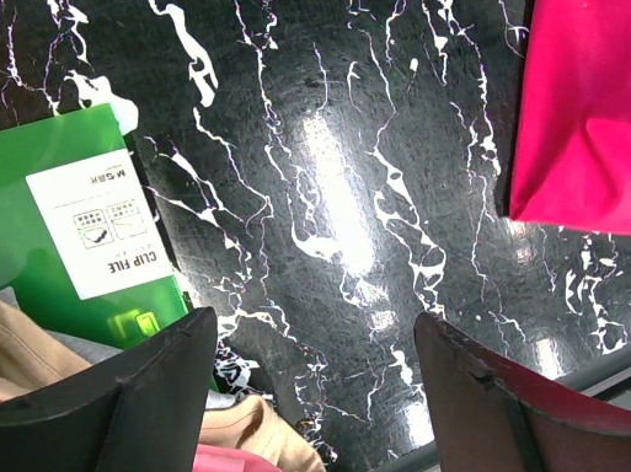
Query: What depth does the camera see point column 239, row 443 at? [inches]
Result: 10.9 in
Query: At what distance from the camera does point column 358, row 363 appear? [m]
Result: 0.321 m
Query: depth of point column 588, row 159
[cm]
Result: 31.0 cm
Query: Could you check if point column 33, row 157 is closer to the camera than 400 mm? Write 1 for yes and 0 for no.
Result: 1
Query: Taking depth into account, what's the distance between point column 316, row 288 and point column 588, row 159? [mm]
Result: 195 mm
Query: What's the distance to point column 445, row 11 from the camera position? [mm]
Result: 286 mm
